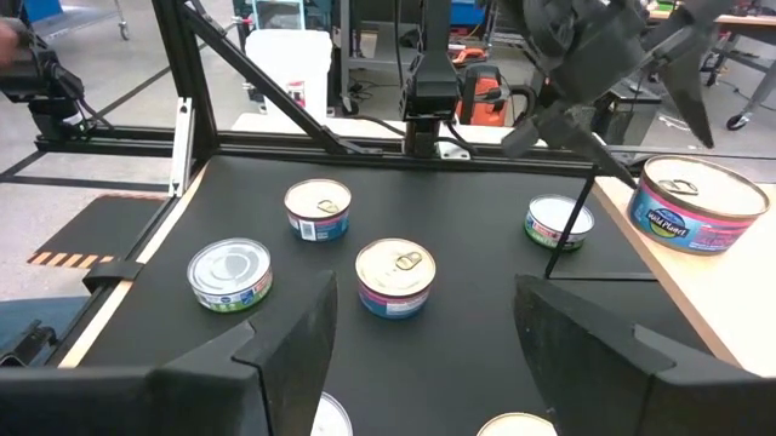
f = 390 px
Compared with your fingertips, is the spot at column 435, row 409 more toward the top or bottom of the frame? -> bottom
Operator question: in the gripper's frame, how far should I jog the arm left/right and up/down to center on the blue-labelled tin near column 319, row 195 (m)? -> 0.103m to the left / 0.095m down
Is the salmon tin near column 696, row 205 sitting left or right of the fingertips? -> right
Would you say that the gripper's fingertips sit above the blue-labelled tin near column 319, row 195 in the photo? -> no
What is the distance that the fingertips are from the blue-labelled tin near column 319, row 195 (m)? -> about 0.423m
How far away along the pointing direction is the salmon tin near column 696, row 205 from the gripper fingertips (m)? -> about 0.180m
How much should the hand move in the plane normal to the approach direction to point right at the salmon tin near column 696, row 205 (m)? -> 0.218m to the right / 0.035m down
